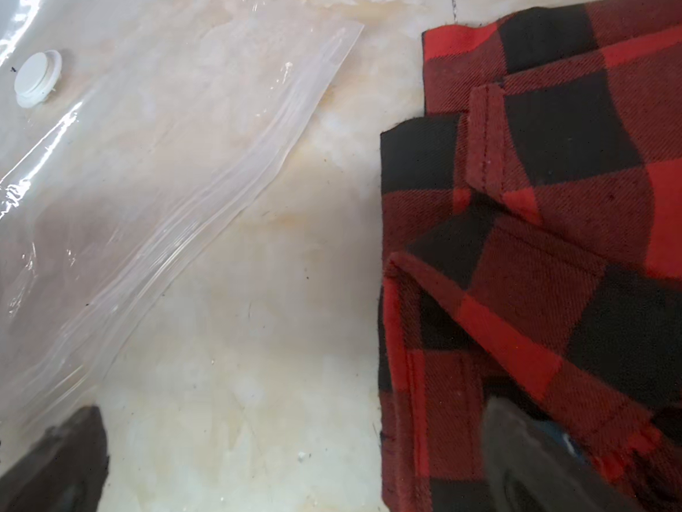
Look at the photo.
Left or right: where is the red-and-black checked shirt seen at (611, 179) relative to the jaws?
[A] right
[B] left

A

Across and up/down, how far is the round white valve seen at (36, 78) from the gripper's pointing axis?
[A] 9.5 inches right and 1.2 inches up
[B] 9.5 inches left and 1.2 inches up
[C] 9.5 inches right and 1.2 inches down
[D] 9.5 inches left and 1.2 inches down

B

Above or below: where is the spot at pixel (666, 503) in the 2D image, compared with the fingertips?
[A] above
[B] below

B

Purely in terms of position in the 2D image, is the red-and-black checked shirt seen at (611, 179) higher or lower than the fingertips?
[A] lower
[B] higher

B

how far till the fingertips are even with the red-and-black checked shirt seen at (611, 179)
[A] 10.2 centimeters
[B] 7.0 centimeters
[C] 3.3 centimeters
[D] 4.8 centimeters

B

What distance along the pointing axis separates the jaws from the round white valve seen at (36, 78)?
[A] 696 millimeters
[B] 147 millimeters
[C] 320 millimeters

C

